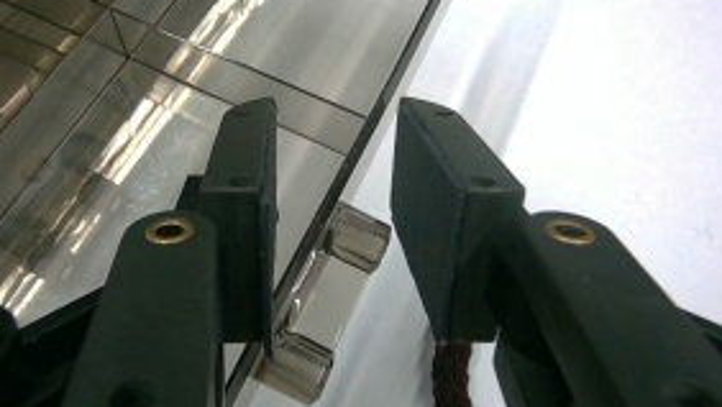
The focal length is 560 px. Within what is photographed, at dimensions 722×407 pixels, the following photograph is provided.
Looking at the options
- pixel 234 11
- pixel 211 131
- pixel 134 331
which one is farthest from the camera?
pixel 234 11

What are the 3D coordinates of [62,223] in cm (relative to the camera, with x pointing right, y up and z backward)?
(-8.4, -0.6, -14.9)

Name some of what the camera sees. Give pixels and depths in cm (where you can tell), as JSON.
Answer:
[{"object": "white desk", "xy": [677, 52], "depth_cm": 18.6}, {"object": "clear handle", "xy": [326, 300]}, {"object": "smoky see-through drawer", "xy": [139, 75]}]

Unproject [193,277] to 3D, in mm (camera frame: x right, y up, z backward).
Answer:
(-20, -9, -65)

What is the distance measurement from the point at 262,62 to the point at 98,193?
0.066m

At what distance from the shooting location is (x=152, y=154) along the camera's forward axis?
16.1 cm

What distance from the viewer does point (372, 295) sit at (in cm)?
14.5

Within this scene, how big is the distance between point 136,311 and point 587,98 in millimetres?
156

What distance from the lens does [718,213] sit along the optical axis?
0.161 meters

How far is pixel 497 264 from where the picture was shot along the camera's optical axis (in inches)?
3.18

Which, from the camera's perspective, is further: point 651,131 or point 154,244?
point 651,131

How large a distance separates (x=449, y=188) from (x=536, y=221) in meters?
0.012

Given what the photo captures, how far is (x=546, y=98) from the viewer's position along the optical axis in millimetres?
176

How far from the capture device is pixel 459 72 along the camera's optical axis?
17.9cm

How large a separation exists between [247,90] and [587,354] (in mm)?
138

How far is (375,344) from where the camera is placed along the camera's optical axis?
5.51 inches

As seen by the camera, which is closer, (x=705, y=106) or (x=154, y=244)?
(x=154, y=244)

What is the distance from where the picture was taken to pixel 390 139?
0.553 ft
